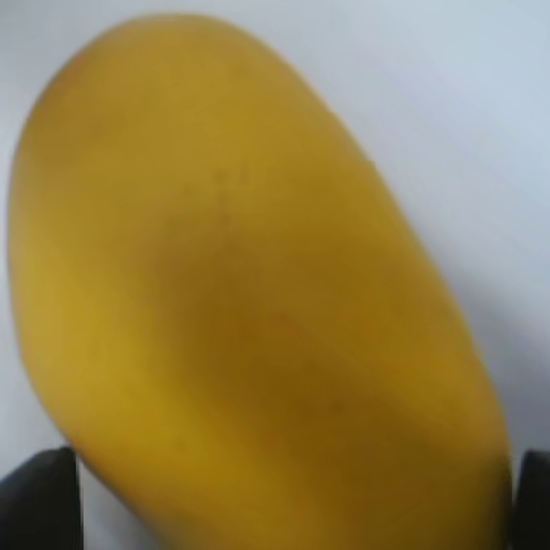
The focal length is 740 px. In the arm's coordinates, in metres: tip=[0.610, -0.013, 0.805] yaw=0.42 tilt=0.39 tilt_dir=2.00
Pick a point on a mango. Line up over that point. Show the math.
Mango: at (249, 377)
Where the gripper would land: (292, 500)
Gap right in the image ≈ -0.006 m
Gap up in the image ≈ 0.021 m
Image right, in the arm's axes = (cos(yaw), sin(yaw)) = (cos(0.42), sin(0.42)) = (0.913, 0.408)
Image up, in the arm's axes = (-sin(yaw), cos(yaw)) = (-0.408, 0.913)
Move = gap right × image right + gap up × image up = -0.006 × (0.913, 0.408) + 0.021 × (-0.408, 0.913) = (-0.014, 0.017) m
New position = tip + move = (0.610, -0.013) + (-0.014, 0.017) = (0.596, 0.004) m
Distance to move = √((-0.014)² + 0.017²) = 0.022 m
Lined up to begin with (within 0.02 m)? 0.022 ≥ 0.02, so no
